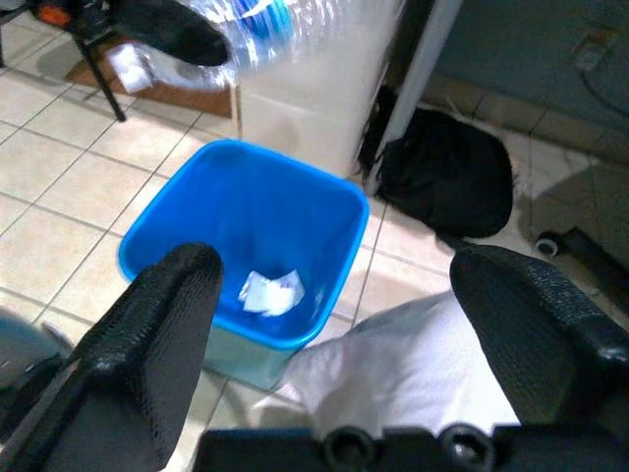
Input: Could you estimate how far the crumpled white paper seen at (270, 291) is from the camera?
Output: 76.8 centimeters
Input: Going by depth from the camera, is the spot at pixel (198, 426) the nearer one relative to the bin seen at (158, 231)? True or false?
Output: False
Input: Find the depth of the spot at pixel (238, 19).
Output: 24.7 centimeters
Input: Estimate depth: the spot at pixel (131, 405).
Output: 6.4 centimeters
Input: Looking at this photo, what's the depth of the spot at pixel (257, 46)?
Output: 26.4 centimeters
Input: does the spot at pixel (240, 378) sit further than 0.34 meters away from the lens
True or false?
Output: True
